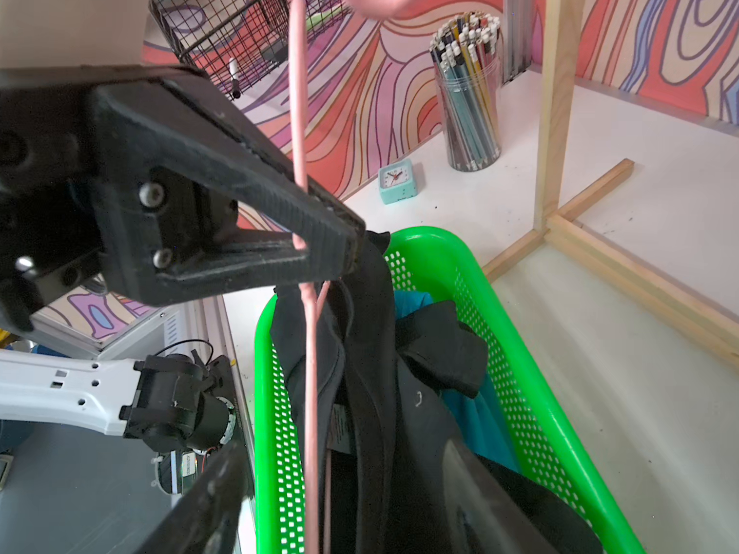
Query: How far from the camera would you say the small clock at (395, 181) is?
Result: 56 cm
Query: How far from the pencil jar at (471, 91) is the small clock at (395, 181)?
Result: 17 cm
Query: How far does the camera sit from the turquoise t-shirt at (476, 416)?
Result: 31 cm
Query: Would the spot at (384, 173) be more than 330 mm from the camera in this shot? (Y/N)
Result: Y
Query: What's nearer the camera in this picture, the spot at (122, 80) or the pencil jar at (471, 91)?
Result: the spot at (122, 80)
